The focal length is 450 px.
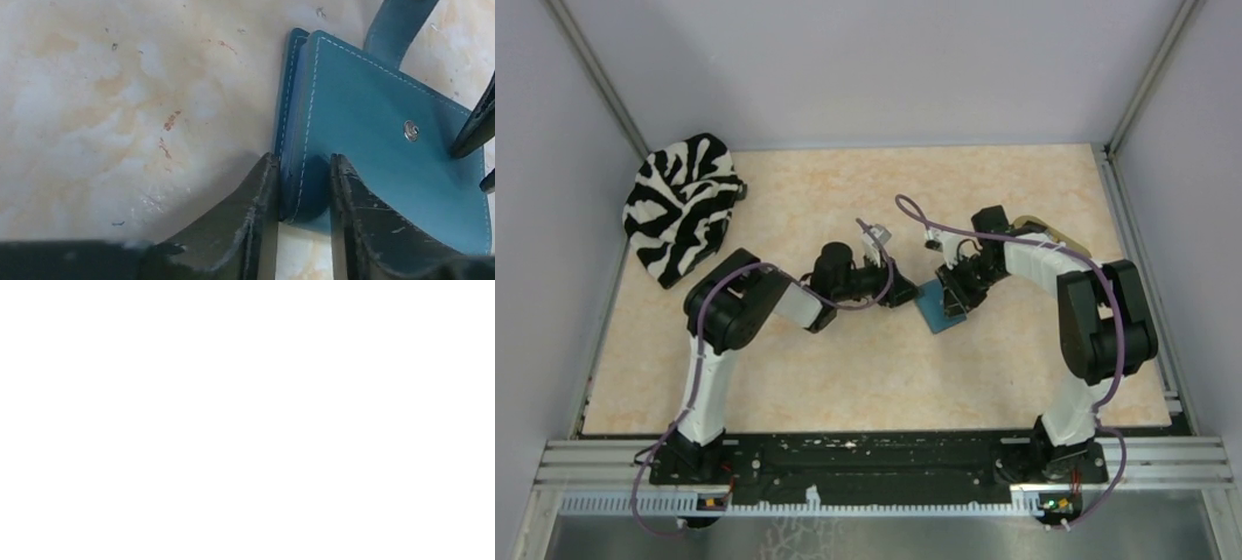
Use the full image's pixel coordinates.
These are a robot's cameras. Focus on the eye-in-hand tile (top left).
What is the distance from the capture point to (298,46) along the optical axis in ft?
0.582

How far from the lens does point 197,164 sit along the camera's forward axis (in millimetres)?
146

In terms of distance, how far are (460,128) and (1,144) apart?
0.169 m

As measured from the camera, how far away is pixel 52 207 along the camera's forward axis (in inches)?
4.87

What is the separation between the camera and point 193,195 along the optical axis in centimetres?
14.3

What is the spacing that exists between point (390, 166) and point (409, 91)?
0.035m

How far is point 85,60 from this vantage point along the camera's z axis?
137mm

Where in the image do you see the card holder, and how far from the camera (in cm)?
[376, 119], 16.6 cm

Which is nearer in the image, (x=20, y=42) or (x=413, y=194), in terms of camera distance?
(x=20, y=42)

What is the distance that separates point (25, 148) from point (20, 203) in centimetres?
1.4

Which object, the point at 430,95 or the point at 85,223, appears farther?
the point at 430,95

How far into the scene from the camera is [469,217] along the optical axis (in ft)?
0.578

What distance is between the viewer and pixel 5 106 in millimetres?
124

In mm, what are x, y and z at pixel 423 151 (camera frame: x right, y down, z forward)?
(72, 5, 173)

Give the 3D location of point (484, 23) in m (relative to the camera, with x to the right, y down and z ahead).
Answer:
(0.154, -0.076, 0.267)

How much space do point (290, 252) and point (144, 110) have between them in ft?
0.222

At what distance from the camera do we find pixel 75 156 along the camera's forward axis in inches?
5.09

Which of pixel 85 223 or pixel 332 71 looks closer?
pixel 85 223
